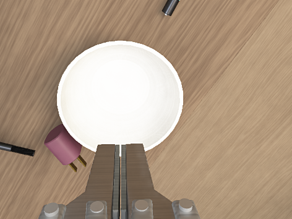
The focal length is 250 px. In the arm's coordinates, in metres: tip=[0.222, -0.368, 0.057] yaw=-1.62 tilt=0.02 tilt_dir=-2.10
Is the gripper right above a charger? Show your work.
Charger: pixel (64, 146)
Where the gripper would land: (119, 76)
Gap right in the picture ≈ -0.058 m
Gap up in the picture ≈ -0.067 m
Picture right, in the arm's axes = (cos(yaw), sin(yaw)) = (cos(-1.62), sin(-1.62)) = (-0.049, -0.999)
Picture up, in the arm's axes = (-sin(yaw), cos(yaw)) = (0.999, -0.049)
Move = gap right × picture right + gap up × picture up = -0.058 × (-0.049, -0.999) + (-0.067) × (0.999, -0.049) = (-0.064, 0.061) m
New position = tip + move = (0.222, -0.368) + (-0.064, 0.061) = (0.158, -0.307) m
Distance to move = √((-0.064)² + 0.061²) = 0.088 m
Lined up (within 0.02 m)? 0.088 ≥ 0.02, so no
